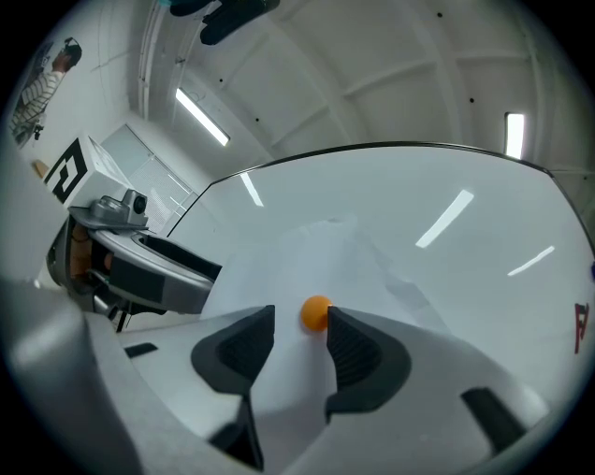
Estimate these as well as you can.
Input: Of the magnet at pixel (316,311) and the surface at (218,243), which one is farther from the camera?
Output: Checking the surface at (218,243) against the magnet at pixel (316,311), the farther from the camera turns out to be the surface at (218,243).
Input: How much distance separates the camera from the paper at pixel (307,250)? In metres, please.
Output: From the viewpoint of this photo, the paper at pixel (307,250) is 0.162 metres away.
Input: does the surface at (240,160) exceed 2.2 metres in distance from the camera
(yes/no)
Output: Yes.
Input: Checking: how far is the surface at (284,294) from my camera right now? In metres, please.
Output: The distance from the camera to the surface at (284,294) comes out to 0.139 metres.
Input: What's the camera depth reading for the surface at (411,316)? In metres, please.
Output: Along the camera's viewing axis, the surface at (411,316) is 0.085 metres out.
